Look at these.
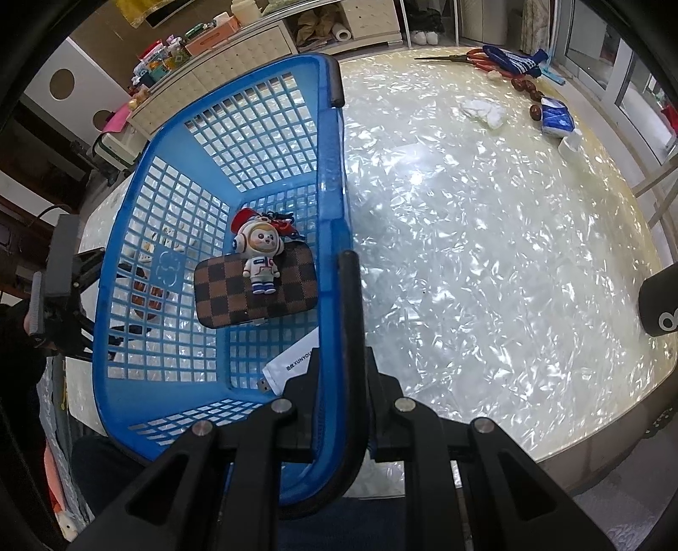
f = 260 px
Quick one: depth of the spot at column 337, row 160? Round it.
10 centimeters

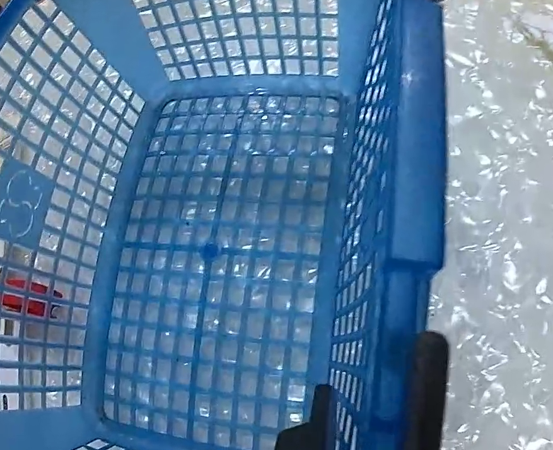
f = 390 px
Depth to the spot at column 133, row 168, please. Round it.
26 centimeters

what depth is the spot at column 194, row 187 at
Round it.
25 centimeters

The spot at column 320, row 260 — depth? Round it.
21 centimeters

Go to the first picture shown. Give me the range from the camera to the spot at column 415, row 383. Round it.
20 centimeters

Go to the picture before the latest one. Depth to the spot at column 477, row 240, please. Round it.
22 centimeters

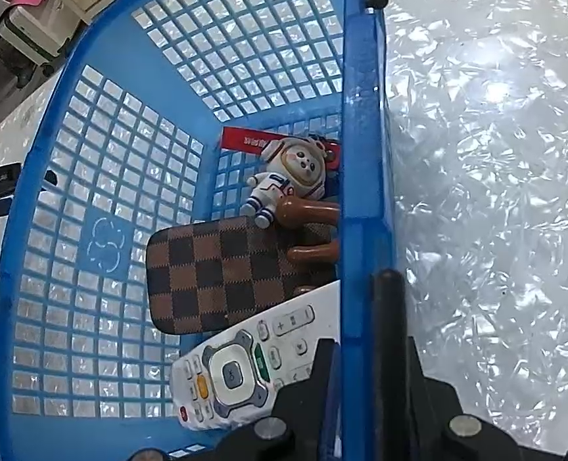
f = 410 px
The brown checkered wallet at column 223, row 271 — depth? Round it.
23 centimeters

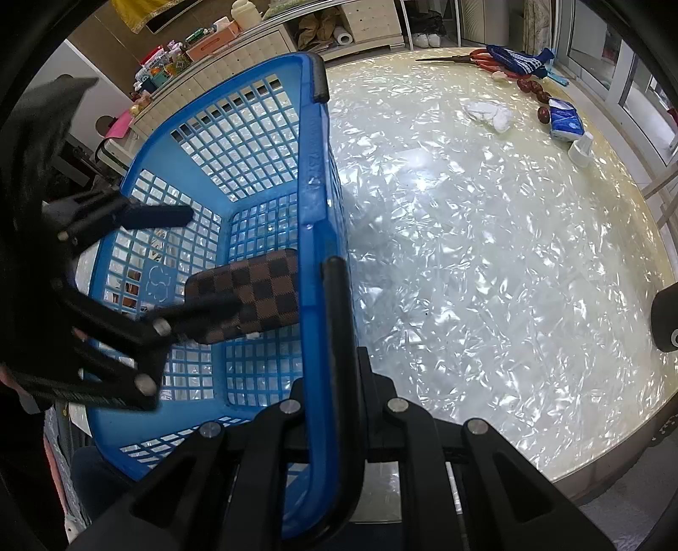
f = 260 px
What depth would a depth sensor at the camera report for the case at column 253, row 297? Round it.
19 centimeters

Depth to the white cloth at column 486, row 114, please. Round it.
25 centimeters

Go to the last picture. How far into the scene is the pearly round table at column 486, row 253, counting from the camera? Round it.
20 centimeters

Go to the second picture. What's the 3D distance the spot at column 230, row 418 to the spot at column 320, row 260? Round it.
10 centimeters

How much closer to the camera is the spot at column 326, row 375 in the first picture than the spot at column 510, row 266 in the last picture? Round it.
11 centimeters

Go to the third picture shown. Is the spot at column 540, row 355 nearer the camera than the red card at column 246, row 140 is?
yes

